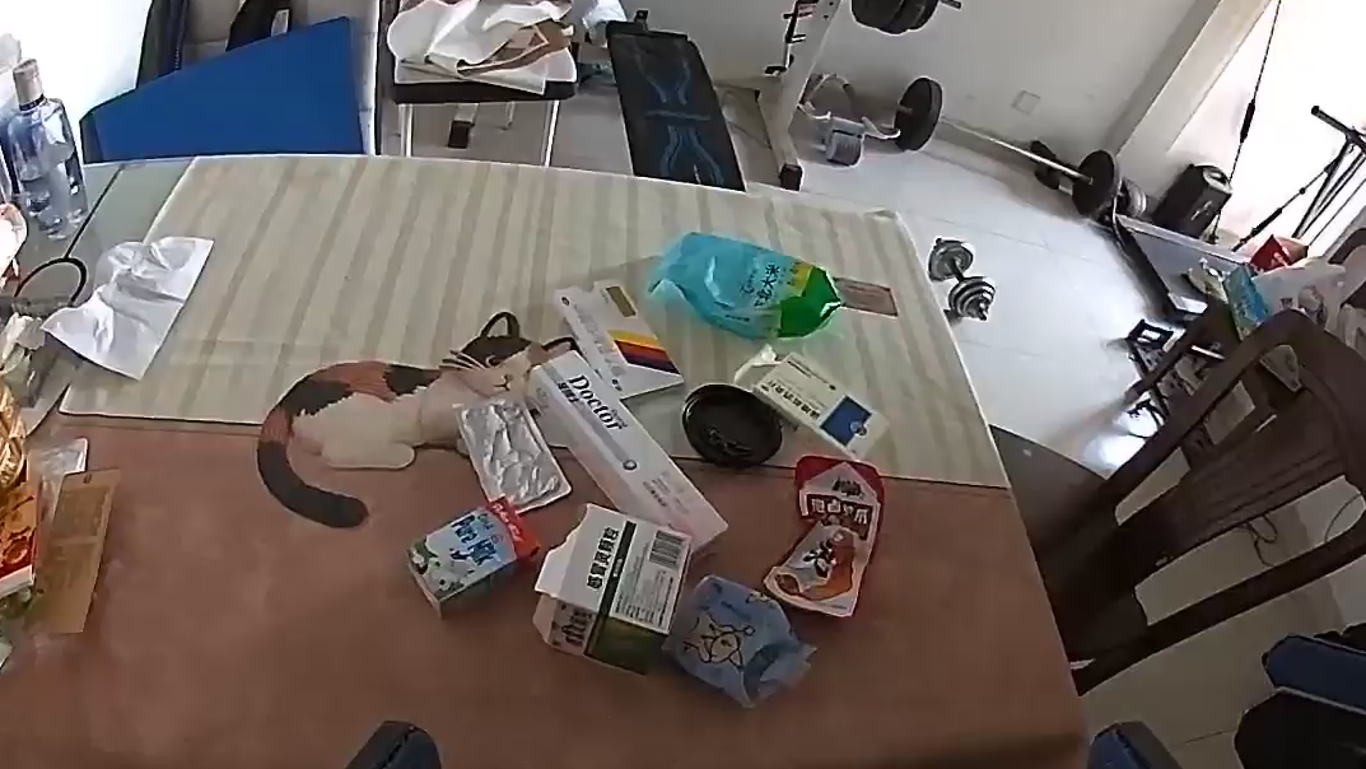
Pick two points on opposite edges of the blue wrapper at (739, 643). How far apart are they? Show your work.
True span ≈ 8.0 cm
Edges: (713, 687), (767, 597)
Span in pixels = √((767 - 713)² + (687 - 597)²) = 105 px
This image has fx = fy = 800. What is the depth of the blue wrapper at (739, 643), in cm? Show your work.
Depth = focal length × true span / span in pixels = 800 × 8.0 / 105 = 61.0 cm
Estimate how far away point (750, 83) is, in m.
2.460
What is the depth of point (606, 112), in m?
2.193
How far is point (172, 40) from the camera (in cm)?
83.4
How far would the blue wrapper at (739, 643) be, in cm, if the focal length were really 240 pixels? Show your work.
Depth = focal length × true span / span in pixels = 240 × 8.0 / 105 = 18.3 cm
